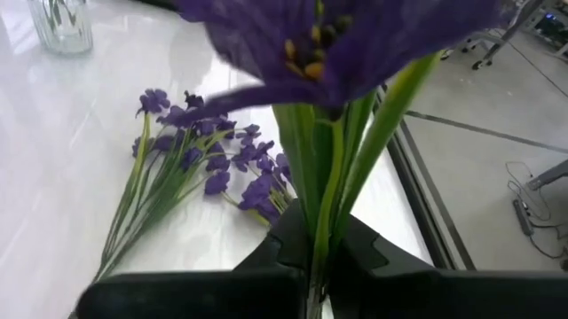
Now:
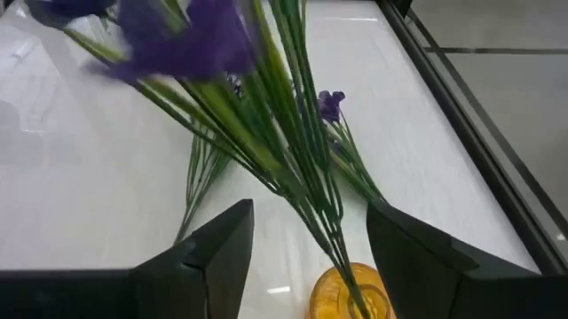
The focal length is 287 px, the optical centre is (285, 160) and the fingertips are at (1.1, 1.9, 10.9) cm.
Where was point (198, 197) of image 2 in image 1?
[120, 252]
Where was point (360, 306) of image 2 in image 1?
out of view
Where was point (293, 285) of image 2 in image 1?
out of view
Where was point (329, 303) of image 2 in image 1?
out of view
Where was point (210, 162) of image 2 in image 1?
[146, 208]
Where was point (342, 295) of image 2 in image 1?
out of view
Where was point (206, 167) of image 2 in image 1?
[139, 213]
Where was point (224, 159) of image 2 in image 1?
[165, 203]
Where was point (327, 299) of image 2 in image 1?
out of view
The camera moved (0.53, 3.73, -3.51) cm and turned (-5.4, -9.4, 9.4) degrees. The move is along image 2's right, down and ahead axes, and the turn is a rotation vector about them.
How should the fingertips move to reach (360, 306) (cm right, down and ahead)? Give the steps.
In image 1: out of view, so can't triangulate
Depth ≈ 18.8 cm
Right of the camera = (x - centre x) * depth / focal length = (360 - 285) * 18.8 / 287 = 4.9 cm
Down from the camera = (y - centre y) * depth / focal length = (306 - 160) * 18.8 / 287 = 9.6 cm
Offset = (right, down, depth) - fingertips = (4.9, 9.6, 18.8) - (1.1, 1.9, 10.9) = (3.8, 7.7, 7.9) cm
Would closing now pinch that exact spot? no
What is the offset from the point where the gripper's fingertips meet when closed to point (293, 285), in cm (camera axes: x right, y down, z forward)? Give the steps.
In image 1: out of view, so can't triangulate
Depth ≈ 28.7 cm
Right of the camera = (x - centre x) * depth / focal length = (293 - 285) * 28.7 / 287 = 0.8 cm
Down from the camera = (y - centre y) * depth / focal length = (285 - 160) * 28.7 / 287 = 12.5 cm
Offset = (right, down, depth) - fingertips = (0.8, 12.5, 28.7) - (1.1, 1.9, 10.9) = (-0.3, 10.6, 17.8) cm
Would closing now pinch that exact spot? no
